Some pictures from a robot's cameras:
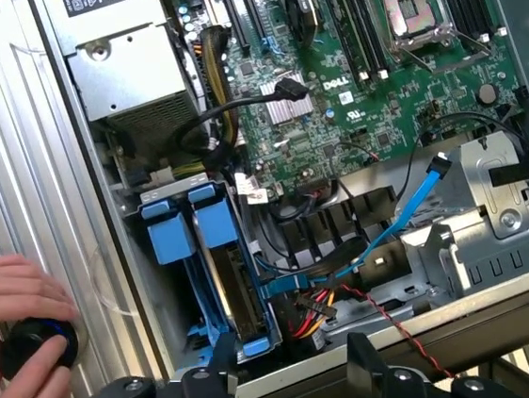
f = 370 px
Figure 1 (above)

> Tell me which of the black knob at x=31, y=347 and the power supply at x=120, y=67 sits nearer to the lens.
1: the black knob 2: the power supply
2
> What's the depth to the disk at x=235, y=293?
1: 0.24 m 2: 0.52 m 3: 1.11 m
1
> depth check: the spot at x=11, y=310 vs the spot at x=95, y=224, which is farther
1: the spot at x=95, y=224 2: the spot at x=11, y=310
1
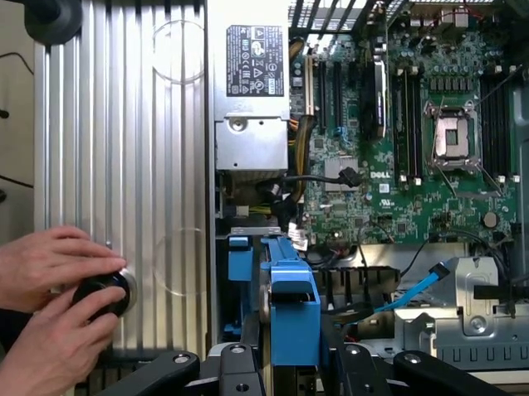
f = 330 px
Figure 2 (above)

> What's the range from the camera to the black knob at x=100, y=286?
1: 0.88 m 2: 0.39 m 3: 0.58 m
2
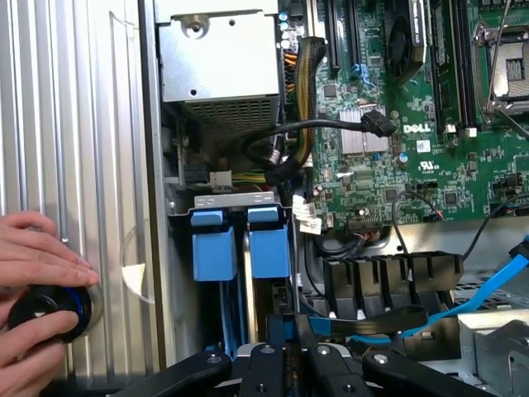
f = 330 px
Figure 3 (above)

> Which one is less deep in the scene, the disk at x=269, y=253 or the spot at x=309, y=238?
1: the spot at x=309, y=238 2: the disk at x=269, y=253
2
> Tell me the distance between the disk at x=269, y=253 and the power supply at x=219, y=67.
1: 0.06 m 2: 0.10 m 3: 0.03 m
2
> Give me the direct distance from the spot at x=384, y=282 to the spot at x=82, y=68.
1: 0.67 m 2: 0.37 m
2
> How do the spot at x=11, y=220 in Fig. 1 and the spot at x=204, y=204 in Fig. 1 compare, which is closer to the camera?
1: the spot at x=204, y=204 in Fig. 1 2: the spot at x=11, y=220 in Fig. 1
1
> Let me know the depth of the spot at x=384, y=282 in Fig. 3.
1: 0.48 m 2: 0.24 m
2
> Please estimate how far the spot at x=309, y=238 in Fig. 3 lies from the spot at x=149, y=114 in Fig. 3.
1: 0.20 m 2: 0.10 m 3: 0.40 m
1
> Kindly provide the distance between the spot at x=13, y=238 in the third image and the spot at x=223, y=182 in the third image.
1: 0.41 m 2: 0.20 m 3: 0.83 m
2
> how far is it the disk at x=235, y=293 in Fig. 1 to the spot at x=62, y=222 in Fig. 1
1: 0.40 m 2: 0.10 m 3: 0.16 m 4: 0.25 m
4
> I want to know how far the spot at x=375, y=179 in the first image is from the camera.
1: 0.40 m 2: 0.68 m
1
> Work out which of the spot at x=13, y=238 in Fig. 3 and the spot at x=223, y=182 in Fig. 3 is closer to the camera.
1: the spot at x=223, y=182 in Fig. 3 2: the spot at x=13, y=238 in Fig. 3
1
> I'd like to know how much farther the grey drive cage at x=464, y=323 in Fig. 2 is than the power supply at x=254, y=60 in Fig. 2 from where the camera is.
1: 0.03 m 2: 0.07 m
2
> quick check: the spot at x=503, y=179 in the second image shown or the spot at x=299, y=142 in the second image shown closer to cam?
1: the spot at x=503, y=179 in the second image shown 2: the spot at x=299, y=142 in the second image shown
2
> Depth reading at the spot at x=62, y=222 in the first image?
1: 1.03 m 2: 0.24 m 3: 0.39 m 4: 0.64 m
3
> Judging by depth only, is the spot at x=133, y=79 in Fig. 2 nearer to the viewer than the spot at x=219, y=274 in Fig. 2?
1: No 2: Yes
1
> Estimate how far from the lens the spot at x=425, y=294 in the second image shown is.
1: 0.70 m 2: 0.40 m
2
